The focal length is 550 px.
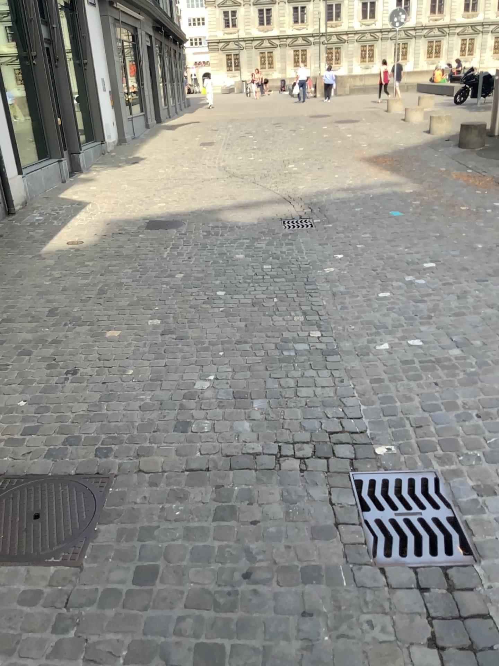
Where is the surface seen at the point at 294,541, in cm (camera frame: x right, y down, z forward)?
(17, 80, 204)

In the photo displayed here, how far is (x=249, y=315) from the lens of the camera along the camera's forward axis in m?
4.03

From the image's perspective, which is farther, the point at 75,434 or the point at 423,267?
the point at 423,267

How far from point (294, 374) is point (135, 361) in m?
0.99

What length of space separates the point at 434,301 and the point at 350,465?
1.98 meters

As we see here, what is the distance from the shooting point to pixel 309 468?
2.44 m

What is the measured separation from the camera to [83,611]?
5.86 ft

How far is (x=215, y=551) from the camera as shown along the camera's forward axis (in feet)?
6.58

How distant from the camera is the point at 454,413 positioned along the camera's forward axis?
9.00ft

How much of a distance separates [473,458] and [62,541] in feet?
5.73

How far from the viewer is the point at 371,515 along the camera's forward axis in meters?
2.19

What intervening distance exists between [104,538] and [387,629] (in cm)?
106

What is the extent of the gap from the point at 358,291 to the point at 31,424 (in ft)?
8.66

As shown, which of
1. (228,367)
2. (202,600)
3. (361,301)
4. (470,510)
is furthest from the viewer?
(361,301)

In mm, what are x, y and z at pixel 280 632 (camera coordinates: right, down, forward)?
(100, 948, 1706)

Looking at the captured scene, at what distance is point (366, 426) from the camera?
2717mm

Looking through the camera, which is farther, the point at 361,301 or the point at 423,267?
the point at 423,267

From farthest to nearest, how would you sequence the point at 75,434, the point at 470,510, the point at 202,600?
the point at 75,434, the point at 470,510, the point at 202,600

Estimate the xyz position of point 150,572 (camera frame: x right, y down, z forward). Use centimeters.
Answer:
(-34, 86, 192)

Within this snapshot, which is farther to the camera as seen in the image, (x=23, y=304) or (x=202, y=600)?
(x=23, y=304)

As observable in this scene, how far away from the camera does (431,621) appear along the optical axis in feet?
5.67

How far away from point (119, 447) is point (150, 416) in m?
0.28

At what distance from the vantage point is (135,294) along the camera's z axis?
447 cm
